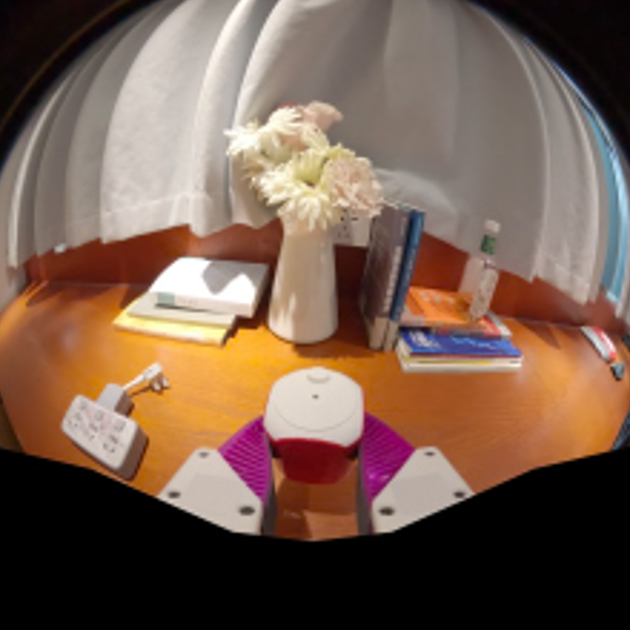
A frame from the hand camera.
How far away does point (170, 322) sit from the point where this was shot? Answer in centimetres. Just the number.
40.4

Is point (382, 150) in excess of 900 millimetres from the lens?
Nope.

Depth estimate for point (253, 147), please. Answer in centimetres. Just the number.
24.3

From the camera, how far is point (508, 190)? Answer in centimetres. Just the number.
32.9

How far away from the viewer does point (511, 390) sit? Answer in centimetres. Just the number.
32.5

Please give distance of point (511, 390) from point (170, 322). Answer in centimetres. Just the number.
63.1

